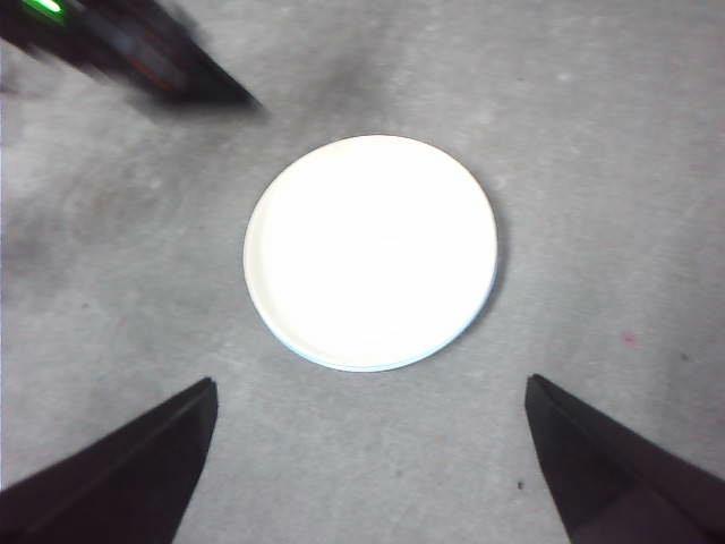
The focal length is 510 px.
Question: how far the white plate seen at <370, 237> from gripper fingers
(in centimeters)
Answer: 33.1 centimeters.

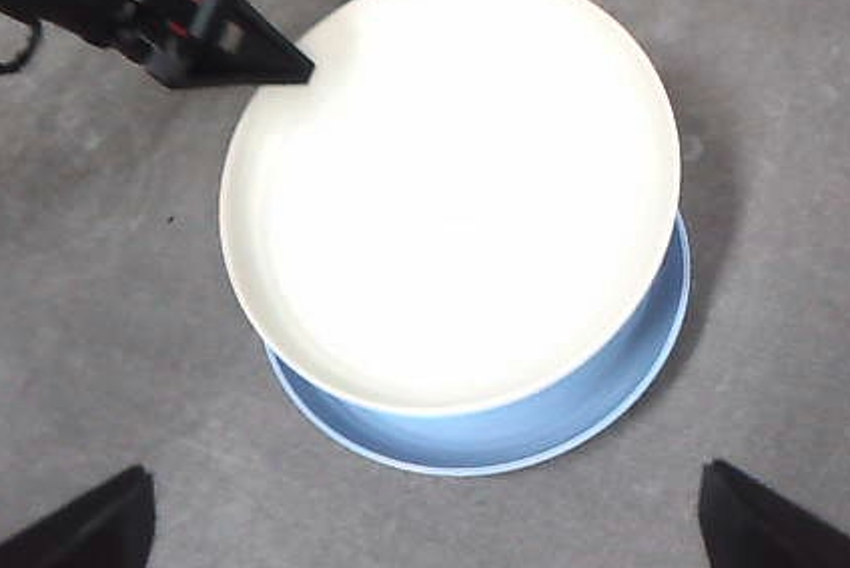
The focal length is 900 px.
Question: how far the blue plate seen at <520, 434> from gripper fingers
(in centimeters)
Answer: 27.5 centimeters.

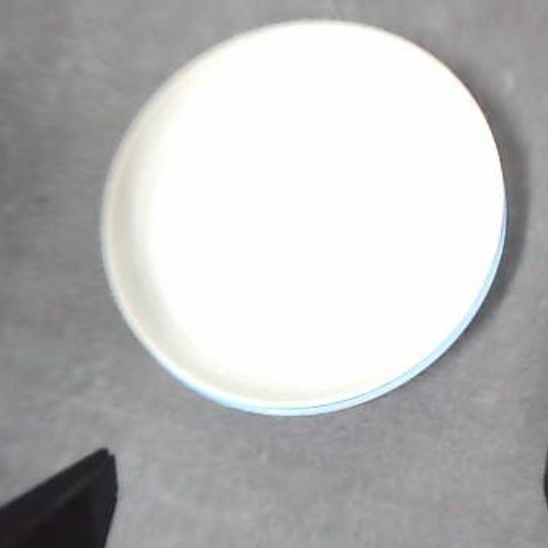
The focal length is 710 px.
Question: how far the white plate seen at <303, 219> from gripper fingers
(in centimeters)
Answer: 27.2 centimeters.

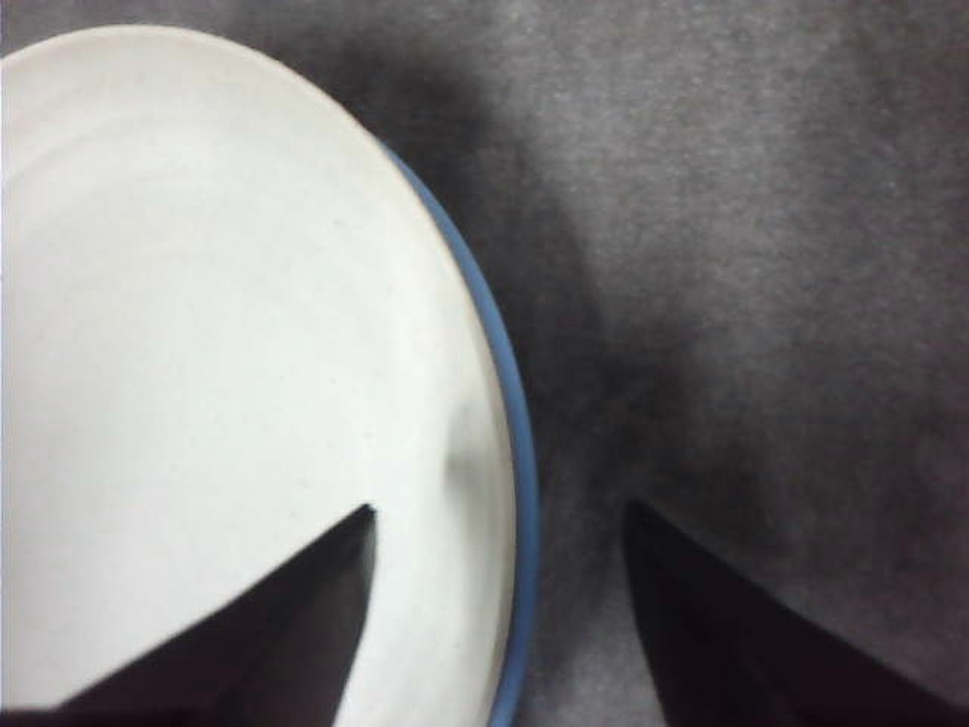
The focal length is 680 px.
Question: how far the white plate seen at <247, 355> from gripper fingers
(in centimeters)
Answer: 8.0 centimeters.

